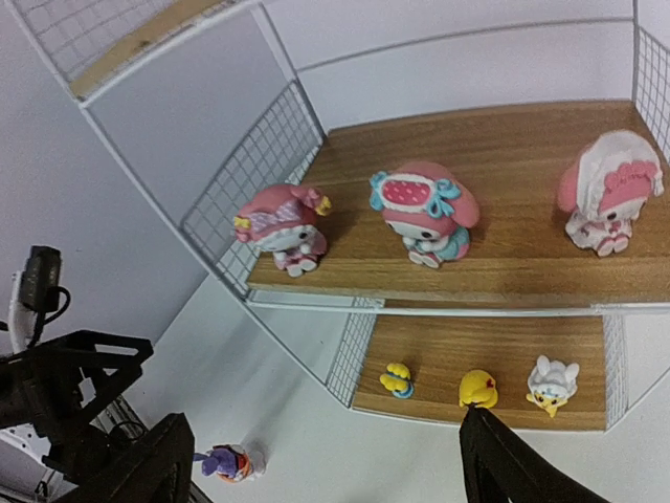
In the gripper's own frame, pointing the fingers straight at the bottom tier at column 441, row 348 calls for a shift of 13.8 centimeters right and 19.2 centimeters down.
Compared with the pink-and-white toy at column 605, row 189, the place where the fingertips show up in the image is lower.
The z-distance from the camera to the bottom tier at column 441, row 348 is 40.1 centimeters.
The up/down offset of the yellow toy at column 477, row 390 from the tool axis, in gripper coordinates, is 16.2 centimeters down.
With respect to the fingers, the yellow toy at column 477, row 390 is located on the right.
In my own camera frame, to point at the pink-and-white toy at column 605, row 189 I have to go up.
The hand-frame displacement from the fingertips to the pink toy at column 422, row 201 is 4.3 centimeters right, 4.0 centimeters up and 8.6 centimeters forward.
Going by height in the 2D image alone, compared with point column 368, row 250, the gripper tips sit lower.
